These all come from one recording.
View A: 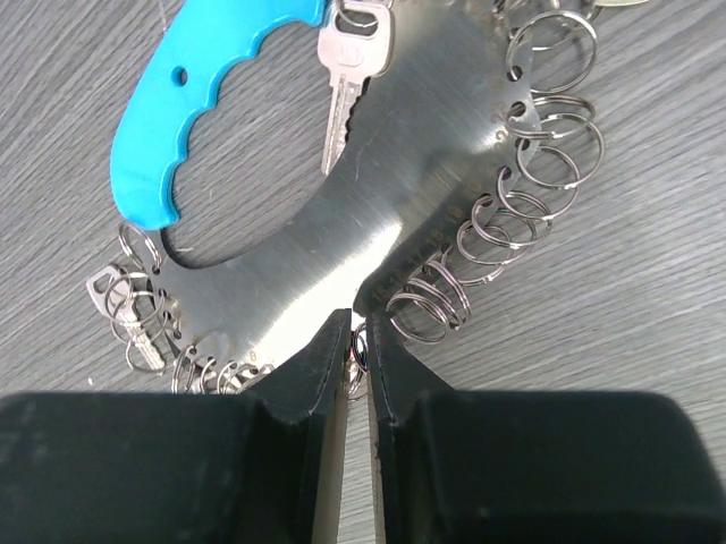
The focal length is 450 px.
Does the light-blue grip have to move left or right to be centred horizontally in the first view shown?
right
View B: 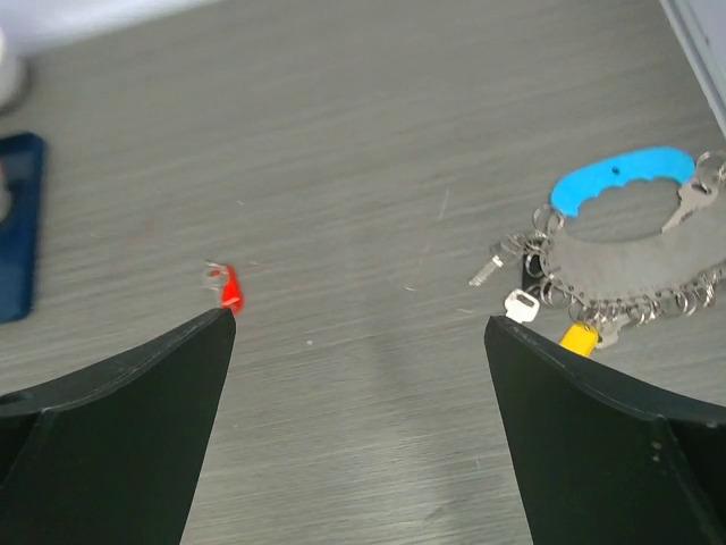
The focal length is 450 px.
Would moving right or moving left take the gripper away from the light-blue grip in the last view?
left
